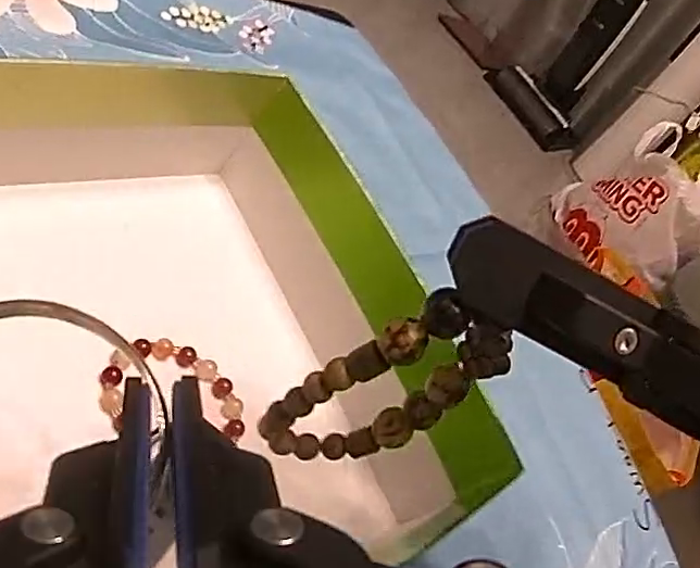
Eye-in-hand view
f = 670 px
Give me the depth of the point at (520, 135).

2.00 meters

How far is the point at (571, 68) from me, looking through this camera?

2.02 meters

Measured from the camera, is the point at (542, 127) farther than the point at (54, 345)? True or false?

true

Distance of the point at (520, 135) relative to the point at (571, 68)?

0.31 meters

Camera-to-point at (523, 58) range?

2.29 meters

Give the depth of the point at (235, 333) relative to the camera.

0.29 meters

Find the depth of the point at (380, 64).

0.56 meters

